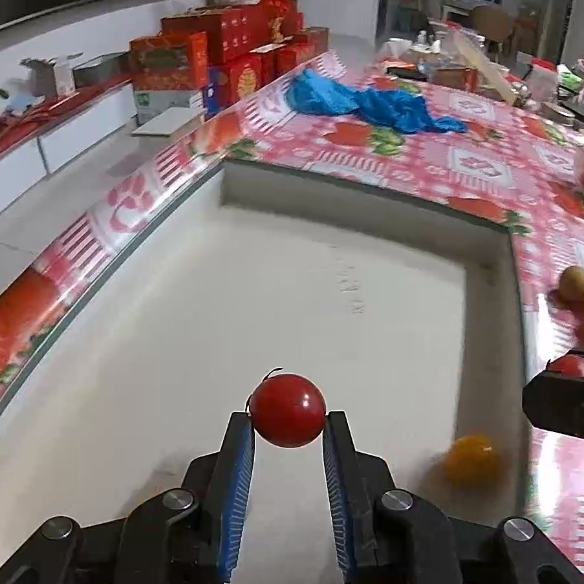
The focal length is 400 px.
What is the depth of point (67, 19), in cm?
125.1
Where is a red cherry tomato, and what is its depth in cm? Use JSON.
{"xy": [286, 405], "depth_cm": 11.4}
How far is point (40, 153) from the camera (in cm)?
124.3
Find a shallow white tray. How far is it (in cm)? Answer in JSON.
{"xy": [387, 297], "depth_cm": 22.7}
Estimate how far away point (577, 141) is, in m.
0.485
